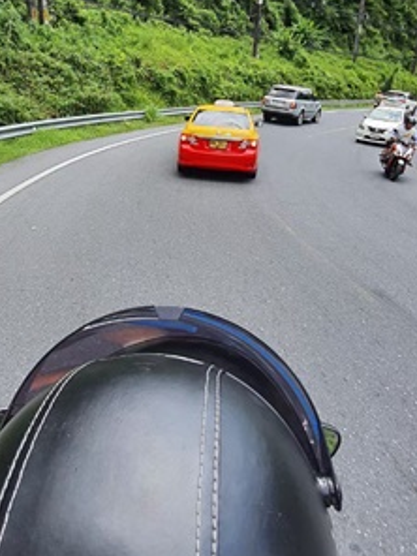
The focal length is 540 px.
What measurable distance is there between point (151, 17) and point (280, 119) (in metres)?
10.6

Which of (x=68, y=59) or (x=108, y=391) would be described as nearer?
(x=108, y=391)

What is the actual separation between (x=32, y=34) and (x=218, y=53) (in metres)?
14.4

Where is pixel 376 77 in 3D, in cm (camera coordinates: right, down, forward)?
(1369, -1657, 4370)

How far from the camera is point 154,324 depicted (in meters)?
1.43

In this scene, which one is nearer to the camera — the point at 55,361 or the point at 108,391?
the point at 108,391

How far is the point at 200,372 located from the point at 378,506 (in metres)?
2.10

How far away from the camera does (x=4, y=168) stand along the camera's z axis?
1021cm

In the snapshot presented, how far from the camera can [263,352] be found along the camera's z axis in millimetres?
1522

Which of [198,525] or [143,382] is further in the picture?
[143,382]

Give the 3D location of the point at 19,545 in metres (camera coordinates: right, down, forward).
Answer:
(-0.24, 0.33, 0.71)

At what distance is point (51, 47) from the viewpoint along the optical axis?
18.0 meters

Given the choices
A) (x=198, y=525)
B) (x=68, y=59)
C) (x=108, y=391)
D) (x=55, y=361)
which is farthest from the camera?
(x=68, y=59)

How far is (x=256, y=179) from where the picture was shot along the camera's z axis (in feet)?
36.3

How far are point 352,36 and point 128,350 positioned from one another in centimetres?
5181

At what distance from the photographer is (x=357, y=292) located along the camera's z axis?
17.6 feet

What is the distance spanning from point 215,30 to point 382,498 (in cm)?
3368

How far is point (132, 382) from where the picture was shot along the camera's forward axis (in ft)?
2.92

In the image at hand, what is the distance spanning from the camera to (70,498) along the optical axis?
0.74 metres

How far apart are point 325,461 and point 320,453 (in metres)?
0.03

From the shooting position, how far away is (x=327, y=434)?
5.31 feet

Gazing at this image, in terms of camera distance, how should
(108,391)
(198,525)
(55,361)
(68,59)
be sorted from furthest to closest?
(68,59) > (55,361) > (108,391) > (198,525)

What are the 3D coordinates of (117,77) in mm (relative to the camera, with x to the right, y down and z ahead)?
(-3752, -8229, 21176)
